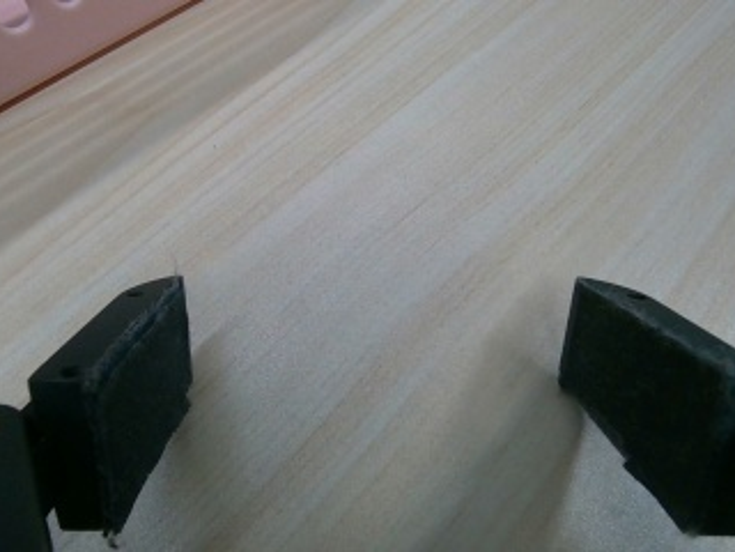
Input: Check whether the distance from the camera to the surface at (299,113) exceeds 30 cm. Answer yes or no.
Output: No.
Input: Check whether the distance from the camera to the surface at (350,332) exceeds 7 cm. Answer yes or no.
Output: Yes.
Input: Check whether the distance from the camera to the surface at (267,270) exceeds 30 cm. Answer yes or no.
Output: No.
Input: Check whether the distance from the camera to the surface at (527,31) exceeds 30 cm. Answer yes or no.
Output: No.
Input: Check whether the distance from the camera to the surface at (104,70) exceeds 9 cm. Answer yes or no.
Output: Yes.
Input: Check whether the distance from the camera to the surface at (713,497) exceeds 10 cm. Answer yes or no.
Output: No.
